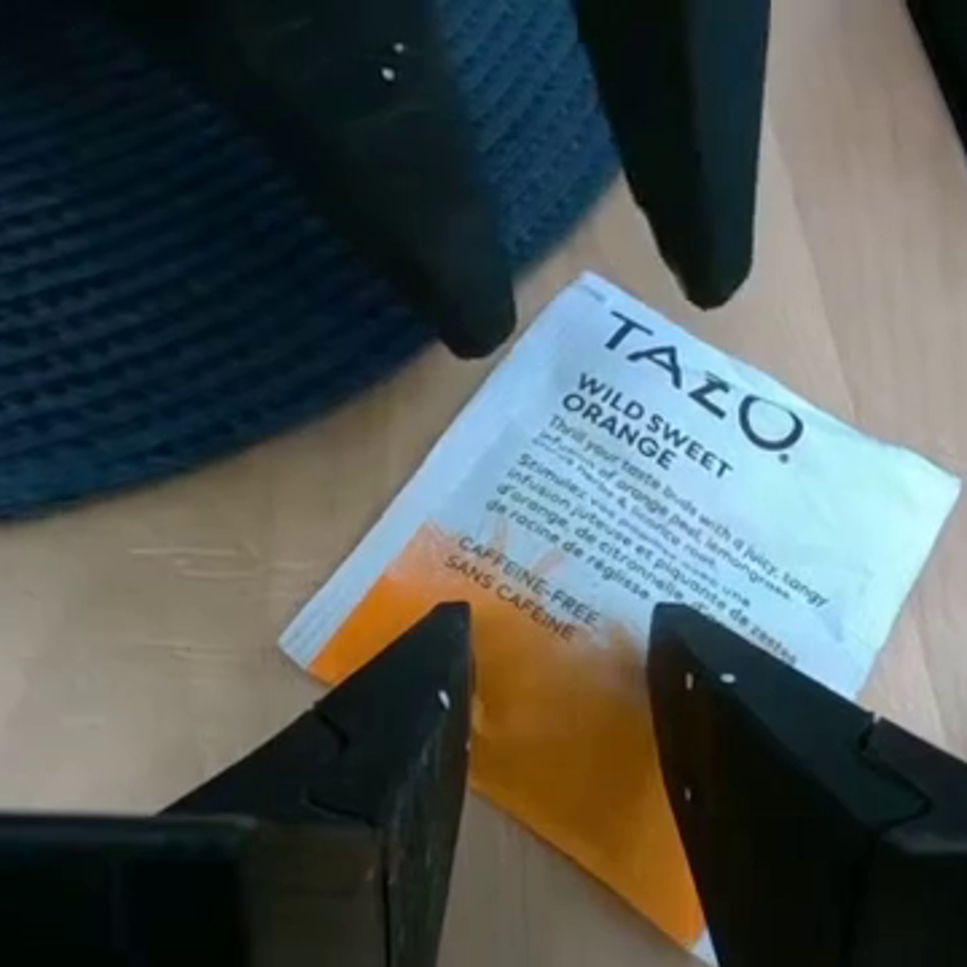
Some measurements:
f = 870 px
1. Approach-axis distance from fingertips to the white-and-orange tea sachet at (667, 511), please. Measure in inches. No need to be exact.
1
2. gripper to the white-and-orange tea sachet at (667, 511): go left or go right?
right
